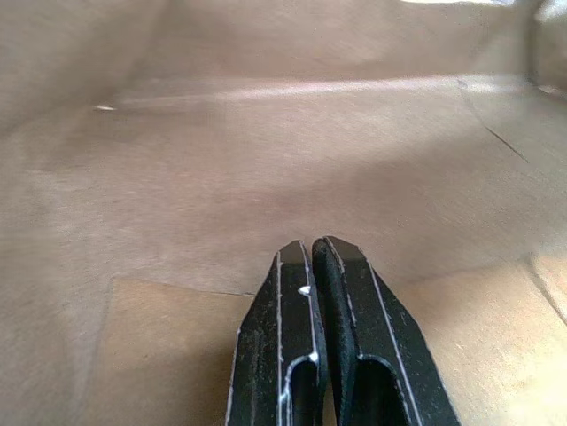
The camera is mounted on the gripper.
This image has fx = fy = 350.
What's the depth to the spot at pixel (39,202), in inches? roughly 4.0 in
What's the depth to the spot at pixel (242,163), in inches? roughly 4.7 in
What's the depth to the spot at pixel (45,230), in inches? roughly 3.9 in
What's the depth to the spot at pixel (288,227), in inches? roughly 4.3 in
